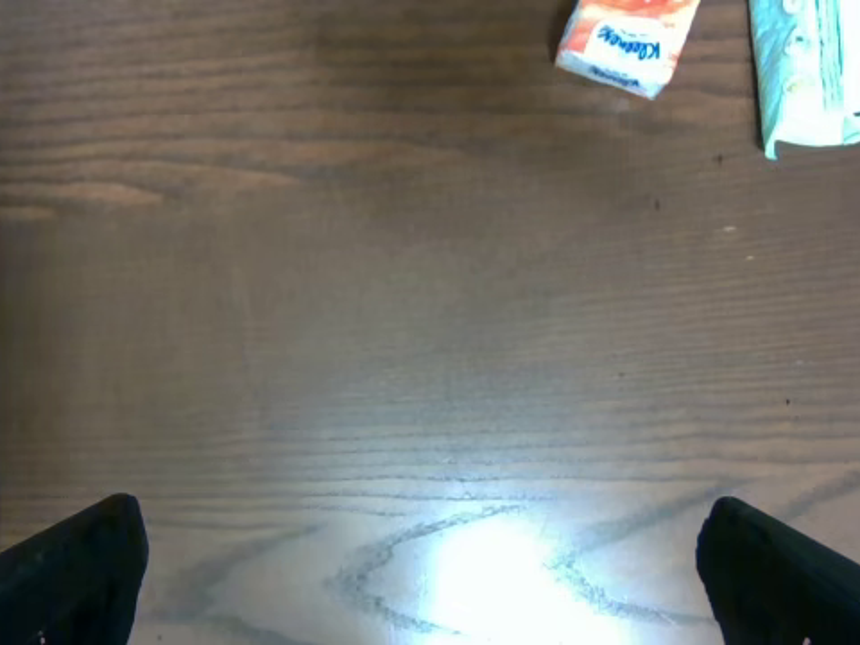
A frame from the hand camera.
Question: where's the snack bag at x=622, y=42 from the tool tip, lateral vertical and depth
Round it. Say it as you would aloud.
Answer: Right by nine centimetres, then up by seven centimetres, then forward by twenty-three centimetres

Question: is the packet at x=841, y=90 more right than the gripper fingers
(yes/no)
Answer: Yes

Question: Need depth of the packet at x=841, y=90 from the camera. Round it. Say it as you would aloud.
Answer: Twenty-seven centimetres

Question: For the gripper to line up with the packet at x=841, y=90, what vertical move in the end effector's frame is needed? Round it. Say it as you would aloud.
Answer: Up by five centimetres

